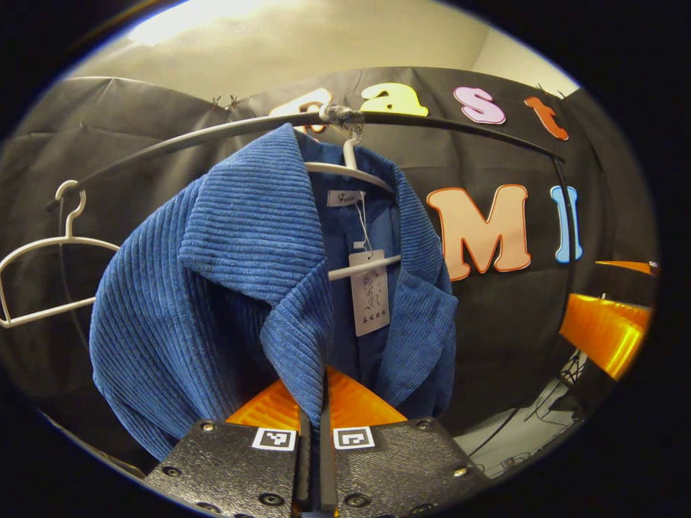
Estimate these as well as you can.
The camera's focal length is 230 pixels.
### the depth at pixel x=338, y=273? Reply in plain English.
Roughly 18.2 cm.

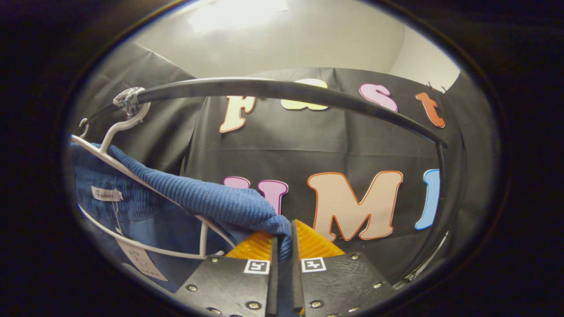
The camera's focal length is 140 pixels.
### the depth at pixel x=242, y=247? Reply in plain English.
Roughly 8.9 cm.

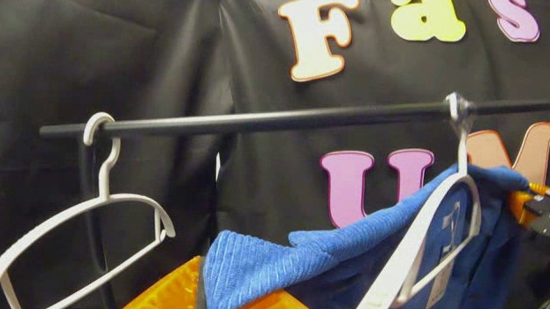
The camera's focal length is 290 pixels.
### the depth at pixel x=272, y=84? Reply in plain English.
Roughly 89.4 cm.

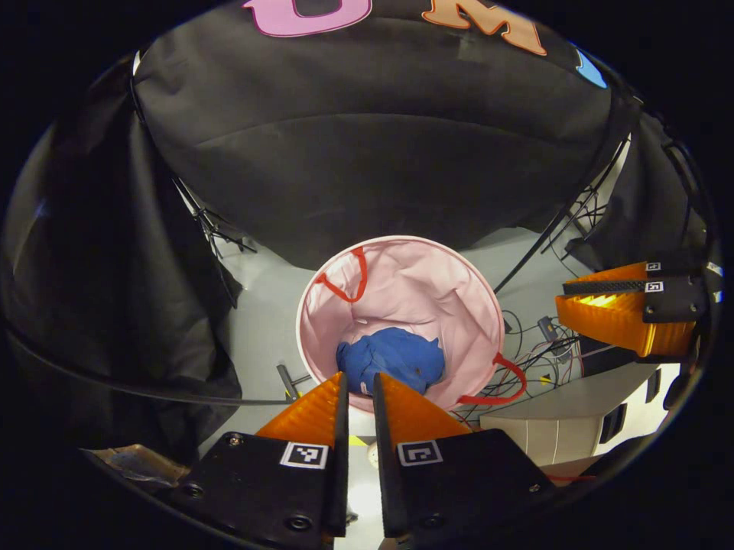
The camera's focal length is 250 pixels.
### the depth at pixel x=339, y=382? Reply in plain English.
Roughly 13.3 cm.

